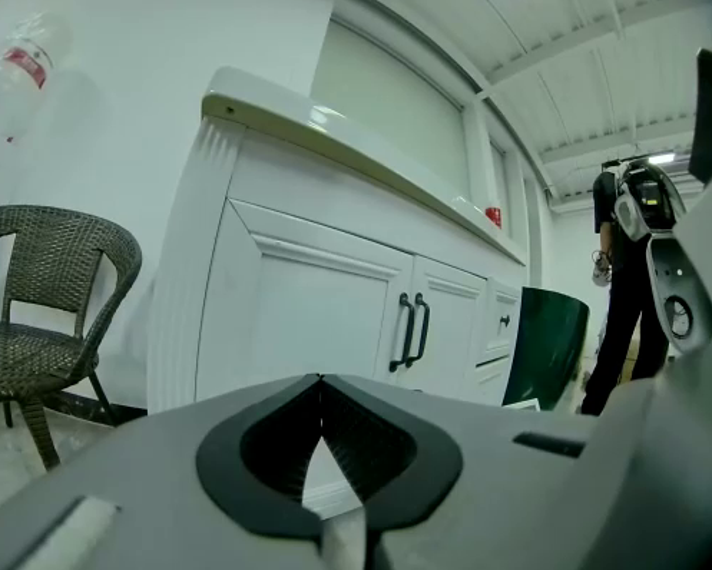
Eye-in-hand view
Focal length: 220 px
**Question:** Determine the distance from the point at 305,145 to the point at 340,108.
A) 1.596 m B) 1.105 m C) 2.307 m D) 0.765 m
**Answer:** B

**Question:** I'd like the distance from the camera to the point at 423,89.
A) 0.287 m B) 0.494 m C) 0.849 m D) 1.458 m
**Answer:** D

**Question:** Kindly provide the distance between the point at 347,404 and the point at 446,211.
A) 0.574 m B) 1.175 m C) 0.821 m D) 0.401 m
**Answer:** D

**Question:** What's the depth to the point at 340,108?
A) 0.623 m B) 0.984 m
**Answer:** B

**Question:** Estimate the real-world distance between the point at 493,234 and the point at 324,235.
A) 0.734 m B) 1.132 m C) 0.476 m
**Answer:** C

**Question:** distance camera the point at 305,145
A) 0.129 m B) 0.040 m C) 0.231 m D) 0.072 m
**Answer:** C

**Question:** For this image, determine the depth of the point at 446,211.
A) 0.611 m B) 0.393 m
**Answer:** B

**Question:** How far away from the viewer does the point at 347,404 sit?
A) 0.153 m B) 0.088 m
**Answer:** B

